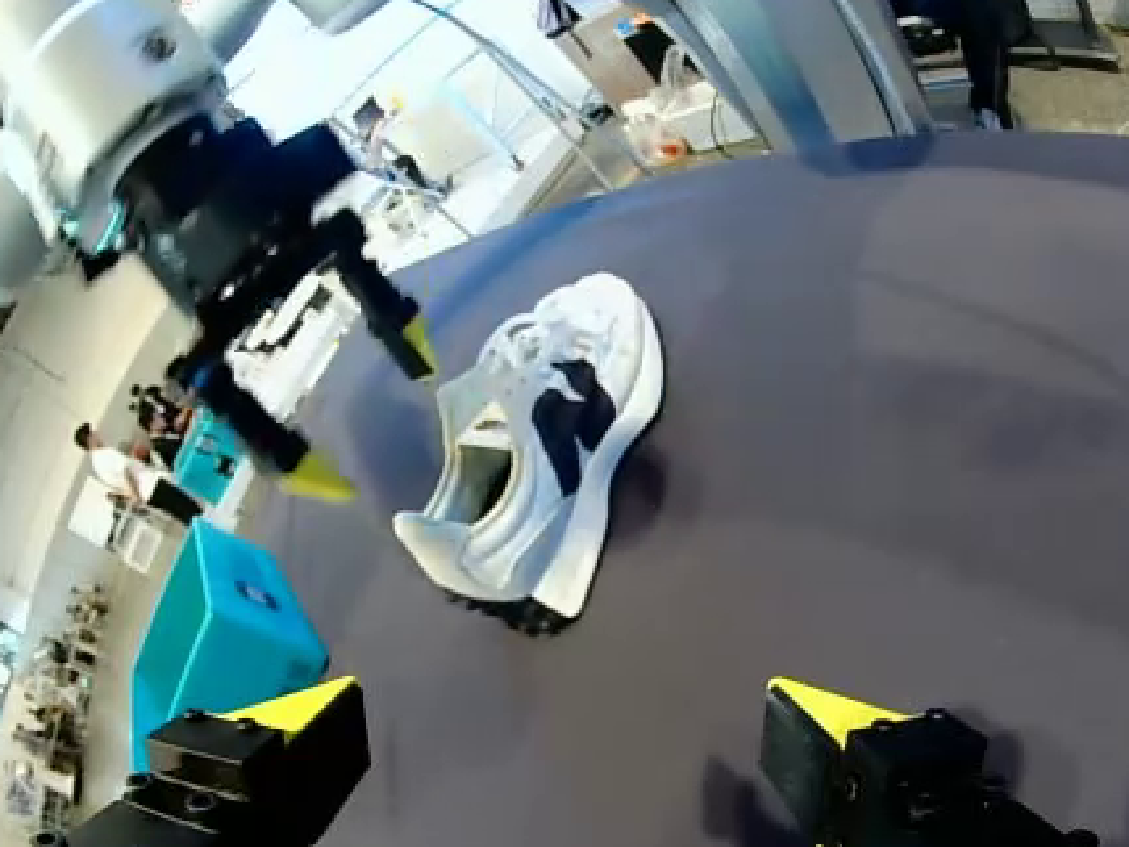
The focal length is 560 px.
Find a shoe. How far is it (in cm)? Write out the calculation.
Location: (561, 387)
Opposite edges: (437, 402), (617, 470)
Span in the image = sqrt((617 - 437)^2 + (470 - 402)^2) = 192 px
Actual span: about 13.2 cm
Distance = focal length * actual span / span in the image = 560 * 13.2 / 192 = 38.5 cm
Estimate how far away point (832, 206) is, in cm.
38.5
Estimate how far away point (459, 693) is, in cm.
38.9
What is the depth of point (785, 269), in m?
0.386
